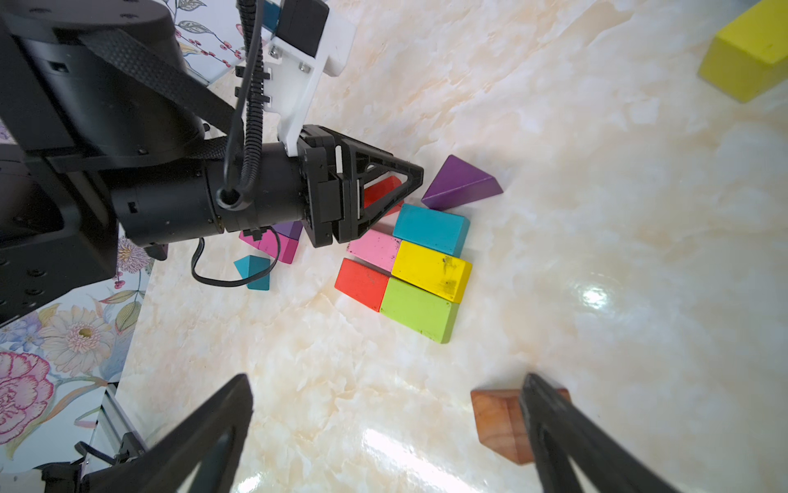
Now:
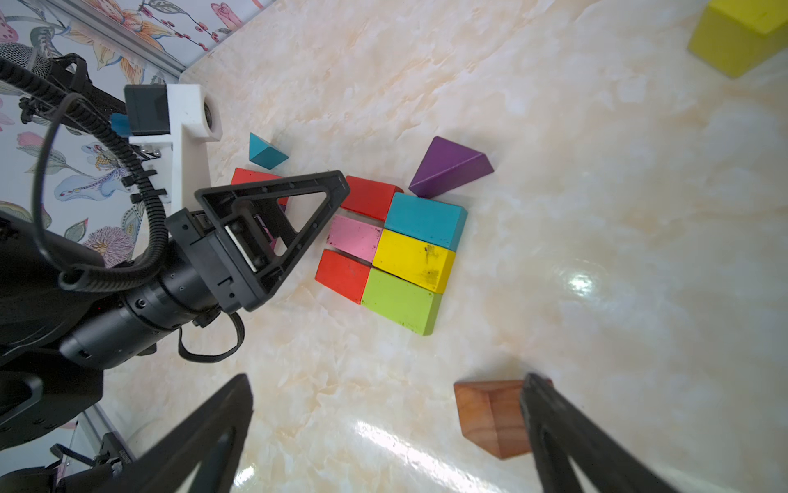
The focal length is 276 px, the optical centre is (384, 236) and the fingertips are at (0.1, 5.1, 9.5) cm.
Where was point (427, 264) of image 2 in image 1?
[445, 274]
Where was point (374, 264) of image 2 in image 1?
[393, 274]
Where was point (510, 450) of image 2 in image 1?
[527, 456]
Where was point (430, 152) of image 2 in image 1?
[443, 170]
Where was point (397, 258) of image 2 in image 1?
[415, 268]
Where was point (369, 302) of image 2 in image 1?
[388, 310]
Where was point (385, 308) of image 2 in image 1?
[404, 316]
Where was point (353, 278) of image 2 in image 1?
[372, 286]
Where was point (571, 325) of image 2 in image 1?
[586, 336]
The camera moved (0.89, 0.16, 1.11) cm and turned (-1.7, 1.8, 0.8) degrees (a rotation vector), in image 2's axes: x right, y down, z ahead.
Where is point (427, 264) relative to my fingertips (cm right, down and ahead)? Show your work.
Match in image 1: (445, 274)
Lens distortion: small
Corrected for the turn = (445, 274) rotated by (1.7, -1.8, -0.8) degrees = (436, 265)
Disparity in x = 436 - 427 = 9 px, too small to triangulate
Depth by eye: about 20.2 cm
Right of the camera: about 3.1 cm
Down from the camera: about 1.9 cm
From the fingertips = (right, down, depth) - fingertips = (3.1, 1.9, 20.2) - (0.1, 5.1, 9.5) = (3.0, -3.2, 10.7) cm
Would the fingertips close on that exact spot? no
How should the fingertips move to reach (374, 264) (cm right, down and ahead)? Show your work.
Match in image 1: (393, 274)
Lens distortion: small
Corrected for the turn = (393, 274) rotated by (1.7, -1.8, -0.8) degrees = (385, 266)
Disparity in x = 385 - 374 = 11 px
Pixels from centre = 385 - 384 = 1 px
Depth = (focal length * move right - pixels from centre * move ahead) / disparity = (276 * 0.89 - 1 * 1.11) / 11 = (245.64 - 1.11) / 11 = 244.53 / 11 = 22.2 cm
Right of the camera: about -0.8 cm
Down from the camera: about 2.1 cm
From the fingertips = (right, down, depth) - fingertips = (-0.8, 2.1, 22.2) - (0.1, 5.1, 9.5) = (-0.9, -3.0, 12.7) cm
Would the fingertips close on that exact spot? no
